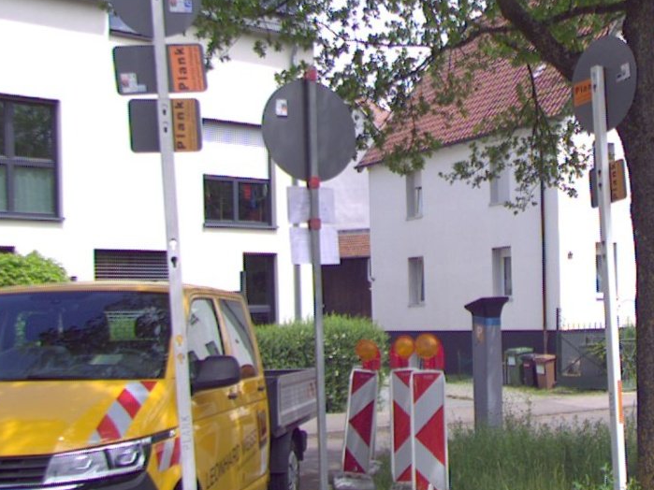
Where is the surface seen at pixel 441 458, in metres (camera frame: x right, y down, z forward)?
(1.12, 2.02, 8.95)

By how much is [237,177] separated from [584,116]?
15589 mm

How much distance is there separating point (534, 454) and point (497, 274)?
65.9 feet

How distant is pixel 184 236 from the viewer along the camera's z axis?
14.6ft

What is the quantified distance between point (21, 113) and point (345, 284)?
24.6m

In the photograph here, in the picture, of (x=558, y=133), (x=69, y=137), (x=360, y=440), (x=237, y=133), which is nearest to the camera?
(x=360, y=440)

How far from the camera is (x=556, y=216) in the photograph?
85.4 feet

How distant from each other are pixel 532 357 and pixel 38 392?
21.6 metres

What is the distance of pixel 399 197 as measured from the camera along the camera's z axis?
32.5 meters

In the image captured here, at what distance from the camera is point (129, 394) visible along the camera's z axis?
16.9ft

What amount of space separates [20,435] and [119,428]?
0.46m

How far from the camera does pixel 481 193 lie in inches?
1136

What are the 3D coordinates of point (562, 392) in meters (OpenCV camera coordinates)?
(6.00, 3.59, 22.92)

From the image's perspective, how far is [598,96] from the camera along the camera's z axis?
19.0 feet

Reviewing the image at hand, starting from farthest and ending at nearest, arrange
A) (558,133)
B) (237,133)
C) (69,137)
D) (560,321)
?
1. (560,321)
2. (237,133)
3. (69,137)
4. (558,133)

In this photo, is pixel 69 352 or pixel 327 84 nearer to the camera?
pixel 327 84

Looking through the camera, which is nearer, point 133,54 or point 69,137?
point 133,54

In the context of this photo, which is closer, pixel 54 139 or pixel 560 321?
pixel 54 139

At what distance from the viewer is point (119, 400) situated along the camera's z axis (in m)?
5.06

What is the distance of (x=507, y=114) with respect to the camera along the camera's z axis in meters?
11.3

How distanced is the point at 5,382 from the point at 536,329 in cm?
2296

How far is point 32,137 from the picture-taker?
2289 centimetres

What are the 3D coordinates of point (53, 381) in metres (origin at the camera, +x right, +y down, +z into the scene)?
(-1.45, 0.71, 5.19)
